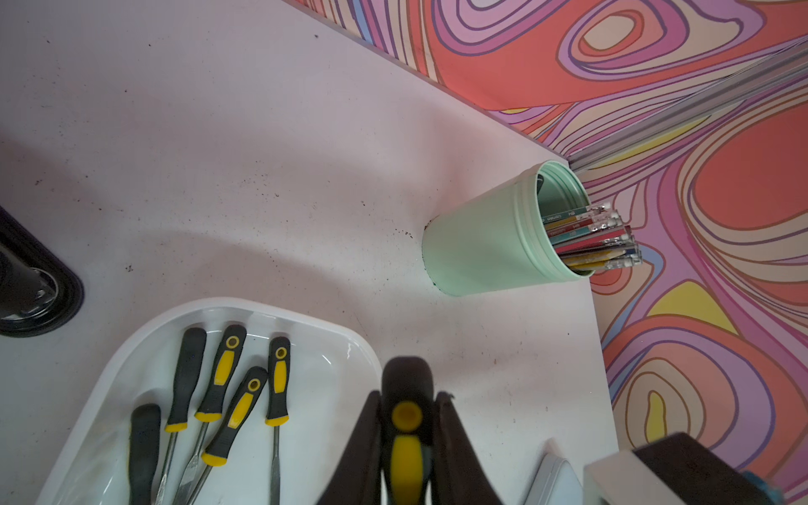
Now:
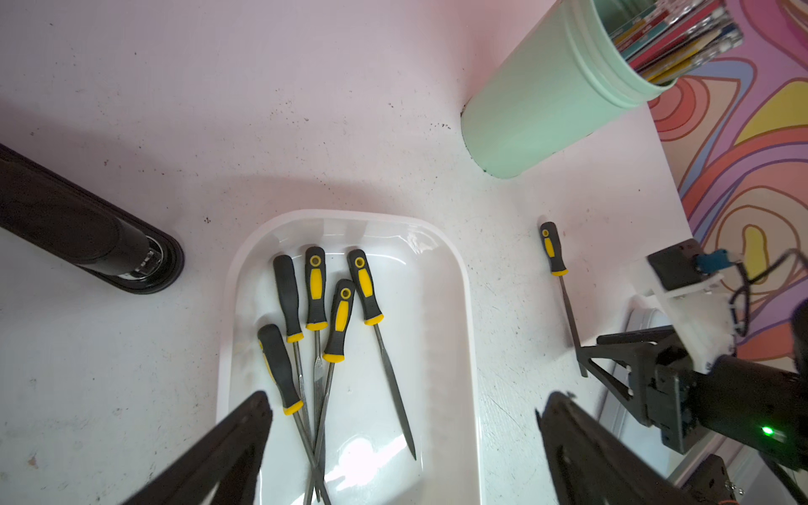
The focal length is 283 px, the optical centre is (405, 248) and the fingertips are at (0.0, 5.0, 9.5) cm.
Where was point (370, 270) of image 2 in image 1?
[289, 363]
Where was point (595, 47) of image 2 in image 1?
[532, 227]
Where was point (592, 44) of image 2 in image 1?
[531, 224]
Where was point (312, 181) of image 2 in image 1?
[262, 254]
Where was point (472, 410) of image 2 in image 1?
out of view
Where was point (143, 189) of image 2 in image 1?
[69, 219]
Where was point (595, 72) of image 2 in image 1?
[530, 245]
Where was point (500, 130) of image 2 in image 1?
[452, 257]
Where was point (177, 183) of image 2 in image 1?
[112, 223]
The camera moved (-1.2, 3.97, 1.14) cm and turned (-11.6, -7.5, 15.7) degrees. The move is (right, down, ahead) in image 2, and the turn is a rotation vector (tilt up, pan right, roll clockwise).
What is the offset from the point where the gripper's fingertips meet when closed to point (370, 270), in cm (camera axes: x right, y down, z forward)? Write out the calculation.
Same point in image 1: (289, 363)
Lens distortion: small, but non-square pixels can throw off triangulation
Depth by eye: about 24.7 cm
Right of the camera = (x - centre x) * depth / focal length = (370 - 405) * 24.7 / 283 = -3.1 cm
Down from the camera = (y - centre y) * depth / focal length = (270 - 248) * 24.7 / 283 = 1.9 cm
Offset = (right, down, depth) - fingertips = (-3.1, 1.9, 24.7) - (0.0, 5.0, 9.5) = (-3.1, -3.1, 15.2) cm
Would closing now pinch that exact spot? no
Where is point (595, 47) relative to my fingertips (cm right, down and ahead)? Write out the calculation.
Same point in image 1: (532, 227)
Lens distortion: small, but non-square pixels can throw off triangulation
Depth by eye: about 19.4 cm
Right of the camera: about 13.0 cm
Down from the camera: about -12.9 cm
Offset = (right, down, depth) - fingertips = (13.0, -12.9, 19.4) - (0.0, 5.0, 9.5) = (13.0, -17.9, 9.9) cm
Would closing now pinch that exact spot? no
